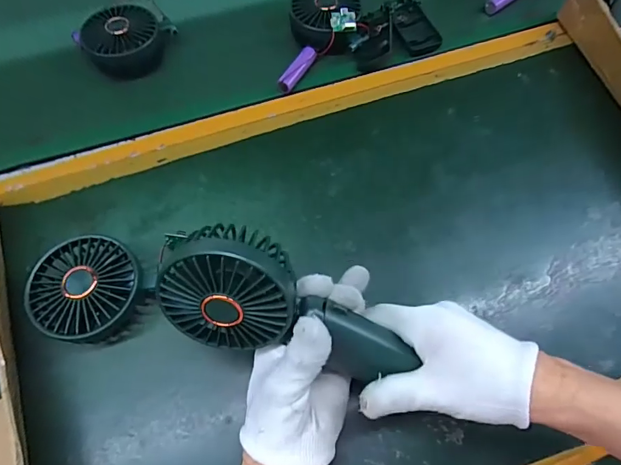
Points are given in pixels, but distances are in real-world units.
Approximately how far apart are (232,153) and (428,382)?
0.30 m

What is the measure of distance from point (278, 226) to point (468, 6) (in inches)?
16.38

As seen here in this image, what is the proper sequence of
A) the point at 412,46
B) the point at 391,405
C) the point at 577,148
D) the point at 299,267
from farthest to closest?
1. the point at 412,46
2. the point at 577,148
3. the point at 299,267
4. the point at 391,405

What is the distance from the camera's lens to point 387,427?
0.34m

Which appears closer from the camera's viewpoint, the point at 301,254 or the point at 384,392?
the point at 384,392

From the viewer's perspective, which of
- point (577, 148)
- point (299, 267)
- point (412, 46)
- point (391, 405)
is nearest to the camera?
point (391, 405)

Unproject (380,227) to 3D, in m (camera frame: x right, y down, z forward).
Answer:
(0.070, -0.005, 0.414)

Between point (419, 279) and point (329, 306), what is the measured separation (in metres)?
0.14

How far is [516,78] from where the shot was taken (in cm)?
50.1

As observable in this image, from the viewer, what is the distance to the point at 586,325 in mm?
375

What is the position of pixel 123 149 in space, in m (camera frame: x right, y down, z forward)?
(-0.199, -0.088, 0.445)

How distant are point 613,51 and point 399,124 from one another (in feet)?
0.82

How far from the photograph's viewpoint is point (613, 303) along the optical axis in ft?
1.26

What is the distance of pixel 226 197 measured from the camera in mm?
423

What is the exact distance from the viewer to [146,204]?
416mm

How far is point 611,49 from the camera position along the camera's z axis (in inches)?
18.44

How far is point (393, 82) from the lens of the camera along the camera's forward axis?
0.48 m

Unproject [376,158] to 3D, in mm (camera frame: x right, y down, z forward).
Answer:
(71, -80, 451)

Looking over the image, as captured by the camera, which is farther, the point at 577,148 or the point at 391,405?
the point at 577,148

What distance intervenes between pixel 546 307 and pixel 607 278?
70 millimetres

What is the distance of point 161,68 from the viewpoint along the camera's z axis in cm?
51.7

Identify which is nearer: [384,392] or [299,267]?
[384,392]

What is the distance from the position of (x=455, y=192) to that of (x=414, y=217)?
5.7 cm
